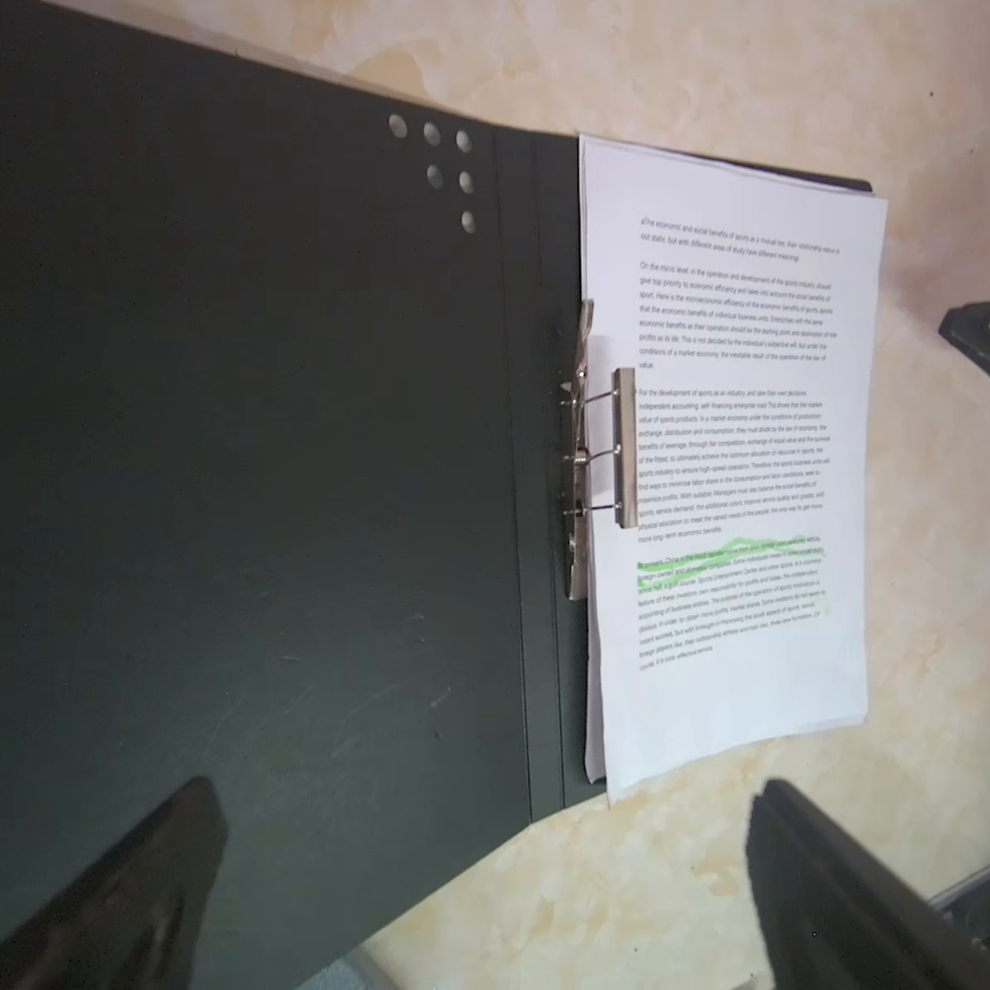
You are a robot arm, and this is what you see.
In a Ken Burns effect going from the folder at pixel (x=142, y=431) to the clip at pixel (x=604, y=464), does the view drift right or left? right
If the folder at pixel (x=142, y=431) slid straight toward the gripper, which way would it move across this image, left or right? right
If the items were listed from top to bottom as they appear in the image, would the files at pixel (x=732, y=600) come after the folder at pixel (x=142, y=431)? yes
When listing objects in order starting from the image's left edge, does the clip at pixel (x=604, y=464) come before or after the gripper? after
